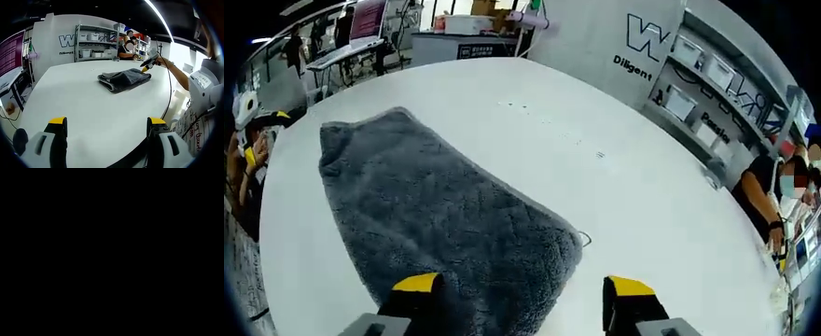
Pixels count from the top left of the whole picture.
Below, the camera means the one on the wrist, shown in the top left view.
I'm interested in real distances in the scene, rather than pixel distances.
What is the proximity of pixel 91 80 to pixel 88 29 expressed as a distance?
2649 millimetres

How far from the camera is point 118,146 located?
110mm

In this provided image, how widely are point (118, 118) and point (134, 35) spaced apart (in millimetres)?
5108

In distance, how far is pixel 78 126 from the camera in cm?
14.9

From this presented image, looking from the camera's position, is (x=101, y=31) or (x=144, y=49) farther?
(x=144, y=49)

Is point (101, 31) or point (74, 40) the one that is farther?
point (101, 31)

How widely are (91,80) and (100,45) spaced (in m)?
2.861

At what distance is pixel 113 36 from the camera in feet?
9.537

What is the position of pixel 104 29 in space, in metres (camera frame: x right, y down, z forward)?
(-0.188, -2.017, 2.162)

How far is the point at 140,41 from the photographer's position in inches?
149.58

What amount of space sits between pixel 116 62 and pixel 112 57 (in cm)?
88.0

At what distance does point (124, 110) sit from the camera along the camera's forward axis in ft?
0.709

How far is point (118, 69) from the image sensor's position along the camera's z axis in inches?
27.09

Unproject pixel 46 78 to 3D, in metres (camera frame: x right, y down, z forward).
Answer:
(-0.486, -0.048, 0.410)

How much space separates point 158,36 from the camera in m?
4.151

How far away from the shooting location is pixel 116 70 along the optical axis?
2.071ft

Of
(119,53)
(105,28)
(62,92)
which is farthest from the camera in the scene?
(105,28)

